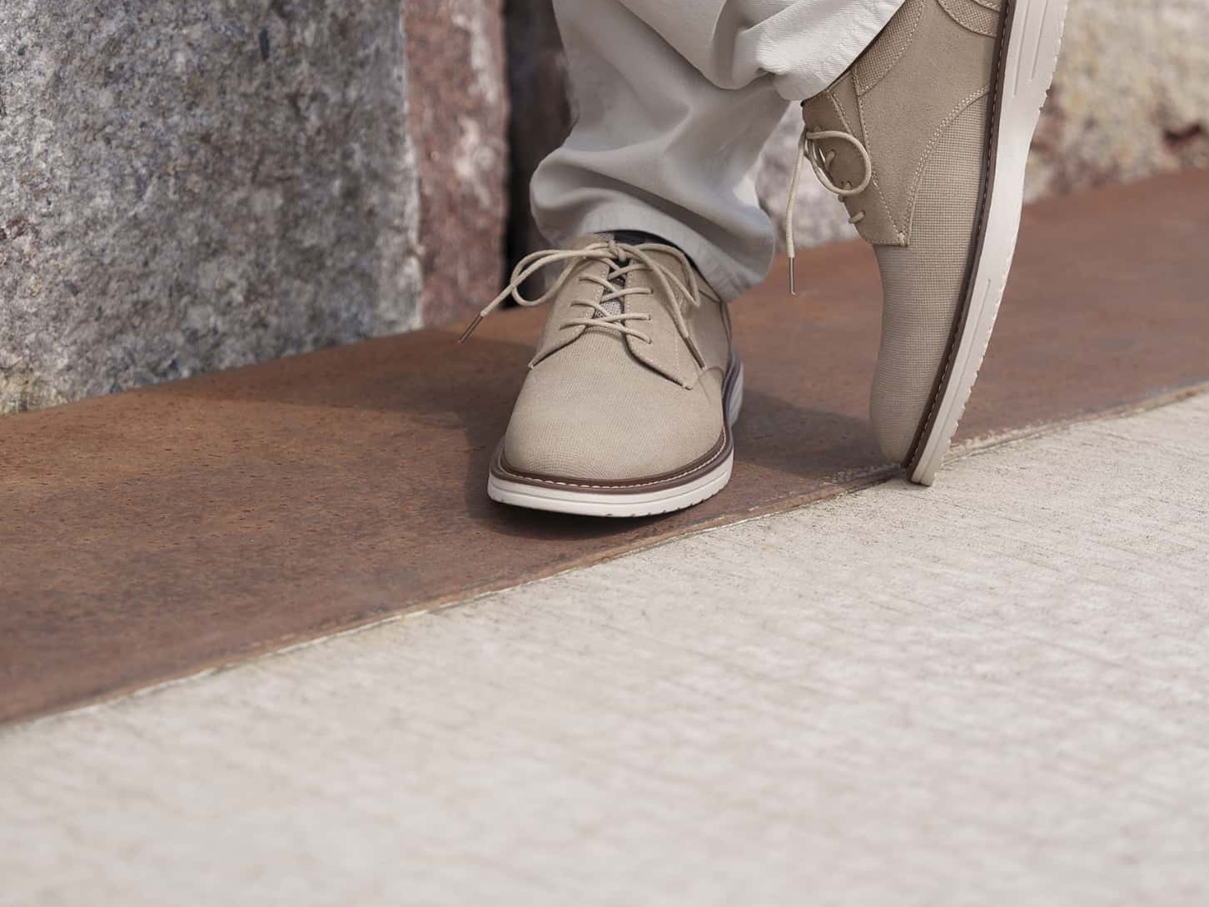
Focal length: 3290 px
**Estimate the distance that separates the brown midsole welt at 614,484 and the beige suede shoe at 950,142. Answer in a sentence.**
The real-world distance between the brown midsole welt at 614,484 and the beige suede shoe at 950,142 is approximately 224mm.

